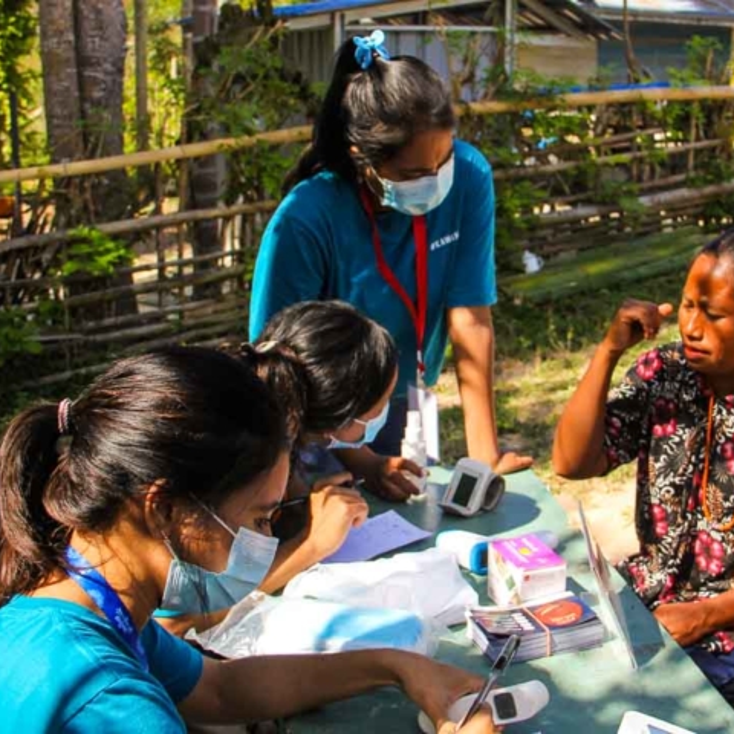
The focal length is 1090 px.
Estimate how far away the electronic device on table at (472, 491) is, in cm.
265.8
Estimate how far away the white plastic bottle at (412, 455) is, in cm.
287.7
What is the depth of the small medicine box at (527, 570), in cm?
220.5
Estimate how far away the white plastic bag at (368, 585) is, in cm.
218.6
